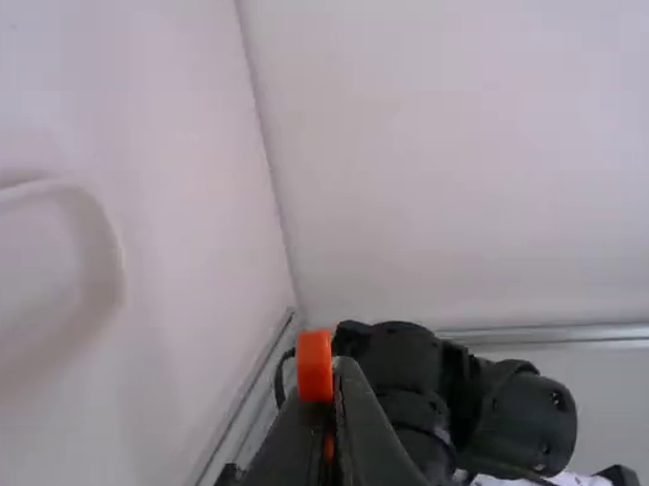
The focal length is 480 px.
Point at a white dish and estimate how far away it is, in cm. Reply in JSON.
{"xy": [22, 265], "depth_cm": 39.2}
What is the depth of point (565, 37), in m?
0.80
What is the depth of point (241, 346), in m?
0.77
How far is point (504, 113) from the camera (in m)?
0.86
